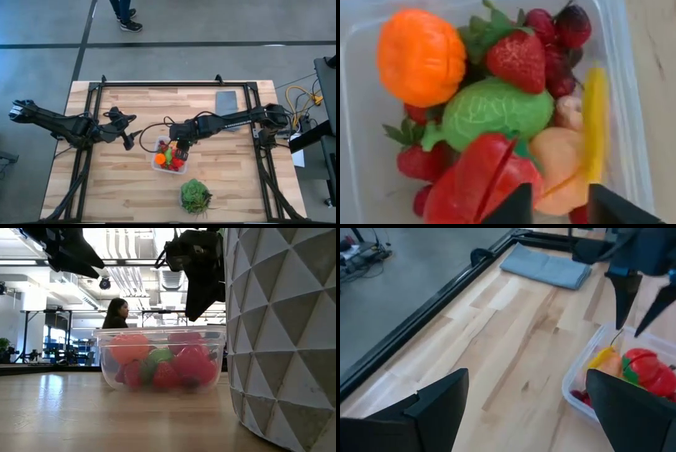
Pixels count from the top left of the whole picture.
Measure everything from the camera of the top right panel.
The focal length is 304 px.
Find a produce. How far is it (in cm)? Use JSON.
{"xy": [492, 109], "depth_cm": 16.4}
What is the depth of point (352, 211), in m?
0.230
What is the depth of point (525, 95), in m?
0.168
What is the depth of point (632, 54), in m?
0.213
